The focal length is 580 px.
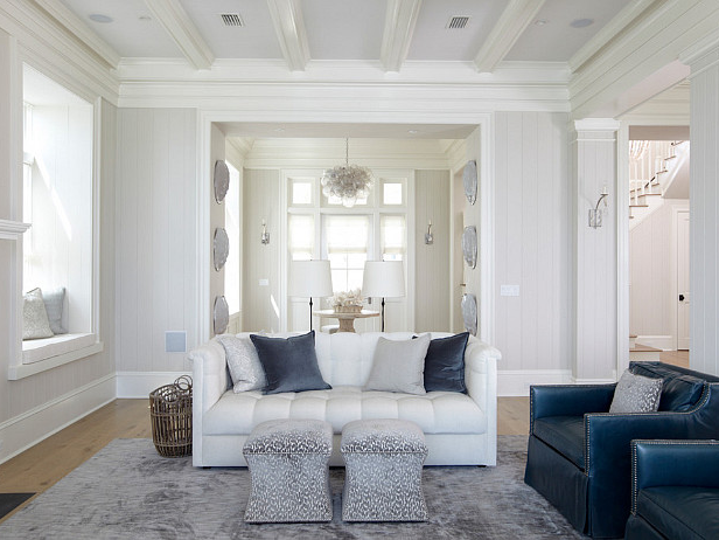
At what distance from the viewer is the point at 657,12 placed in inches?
165

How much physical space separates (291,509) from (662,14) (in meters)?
4.11

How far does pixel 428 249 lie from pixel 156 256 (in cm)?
426

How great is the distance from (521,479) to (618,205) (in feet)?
10.9

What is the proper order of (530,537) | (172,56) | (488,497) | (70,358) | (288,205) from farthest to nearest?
(288,205)
(172,56)
(70,358)
(488,497)
(530,537)

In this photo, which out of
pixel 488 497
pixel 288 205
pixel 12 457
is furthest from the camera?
pixel 288 205

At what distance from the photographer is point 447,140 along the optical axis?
842cm

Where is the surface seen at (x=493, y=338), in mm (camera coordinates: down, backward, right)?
(682, -5791, 1335)

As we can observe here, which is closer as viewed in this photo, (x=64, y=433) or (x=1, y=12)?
(x=1, y=12)

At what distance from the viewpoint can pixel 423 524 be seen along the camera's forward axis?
2.84m

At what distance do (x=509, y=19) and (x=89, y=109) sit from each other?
363cm

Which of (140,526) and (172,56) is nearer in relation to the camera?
(140,526)

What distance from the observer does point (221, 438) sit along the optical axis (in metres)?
3.59

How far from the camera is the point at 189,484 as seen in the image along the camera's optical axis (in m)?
3.36

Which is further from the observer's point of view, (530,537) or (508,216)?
(508,216)

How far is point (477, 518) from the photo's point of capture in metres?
2.91

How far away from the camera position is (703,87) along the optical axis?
3608 millimetres

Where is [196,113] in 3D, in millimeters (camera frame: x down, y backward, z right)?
(-1535, -5679, -1604)

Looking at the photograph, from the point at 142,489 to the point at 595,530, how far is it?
7.89 feet

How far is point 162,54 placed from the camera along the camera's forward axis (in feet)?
17.8

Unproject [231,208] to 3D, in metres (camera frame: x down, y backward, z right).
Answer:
(-0.87, -8.19, -1.81)

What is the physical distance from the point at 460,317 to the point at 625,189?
334 cm

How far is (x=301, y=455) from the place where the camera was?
9.35 ft
